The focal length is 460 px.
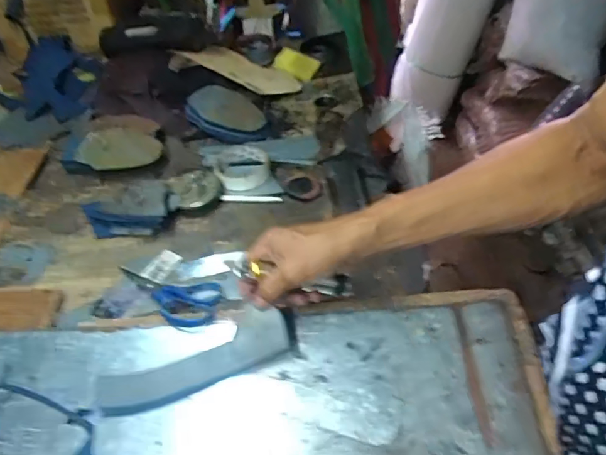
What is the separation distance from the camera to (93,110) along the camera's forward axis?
0.869 metres

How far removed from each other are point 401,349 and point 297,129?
1.558ft

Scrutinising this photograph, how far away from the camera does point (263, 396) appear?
0.459 metres

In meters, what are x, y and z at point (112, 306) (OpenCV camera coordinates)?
(-0.239, 0.100, 0.572)

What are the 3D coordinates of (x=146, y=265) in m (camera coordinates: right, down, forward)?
(-0.208, 0.051, 0.608)

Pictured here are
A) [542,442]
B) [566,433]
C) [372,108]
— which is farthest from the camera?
[372,108]

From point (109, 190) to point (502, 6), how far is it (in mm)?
1739

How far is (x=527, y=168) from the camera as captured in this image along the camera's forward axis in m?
0.397

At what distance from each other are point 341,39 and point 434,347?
32.19 inches

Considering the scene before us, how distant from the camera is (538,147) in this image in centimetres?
39.8

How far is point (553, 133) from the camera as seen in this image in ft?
1.293

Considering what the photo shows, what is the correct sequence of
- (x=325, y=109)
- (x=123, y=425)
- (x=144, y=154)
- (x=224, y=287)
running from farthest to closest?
(x=325, y=109) → (x=144, y=154) → (x=224, y=287) → (x=123, y=425)

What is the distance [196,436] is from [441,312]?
278 millimetres

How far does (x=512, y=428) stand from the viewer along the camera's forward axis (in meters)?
0.405

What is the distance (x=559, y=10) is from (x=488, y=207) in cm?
131.6

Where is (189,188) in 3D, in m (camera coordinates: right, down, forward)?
(-0.169, -0.057, 0.677)

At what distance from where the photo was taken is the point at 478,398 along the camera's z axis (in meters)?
0.426

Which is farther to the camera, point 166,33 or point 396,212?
point 166,33

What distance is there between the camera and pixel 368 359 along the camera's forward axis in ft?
1.528

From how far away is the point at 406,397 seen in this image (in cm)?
43.7

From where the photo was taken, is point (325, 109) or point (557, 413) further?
point (325, 109)

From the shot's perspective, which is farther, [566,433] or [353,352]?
[353,352]

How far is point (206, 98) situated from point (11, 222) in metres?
0.376
